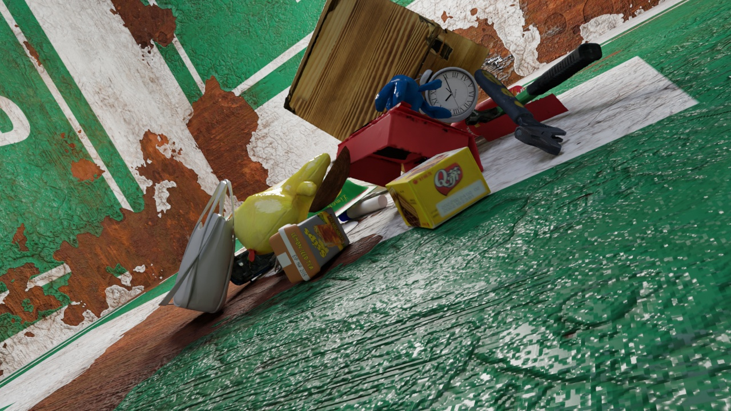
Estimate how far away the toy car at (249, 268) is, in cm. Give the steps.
Edge pixels: (230, 280), (275, 256)
True size: about 9.3 cm
Apparent size = sqrt((275 - 230)^2 + (280 - 256)^2) = 51 px
Focal length: about 520 px
Depth = focal length * true size / apparent size = 520 * 9.3 / 51 = 94.8 cm
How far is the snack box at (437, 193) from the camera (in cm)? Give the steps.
Edge pixels: (399, 213), (478, 166)
True size: about 11.0 cm
Apparent size = sqrt((478 - 399)^2 + (213 - 166)^2) = 92 px
Depth = focal length * true size / apparent size = 520 * 11.0 / 92 = 62.2 cm
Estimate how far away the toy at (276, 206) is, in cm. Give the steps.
Edge pixels: (239, 241), (330, 156)
True size: about 19.4 cm
Apparent size = sqrt((330 - 239)^2 + (241 - 156)^2) = 125 px
Depth = focal length * true size / apparent size = 520 * 19.4 / 125 = 80.7 cm
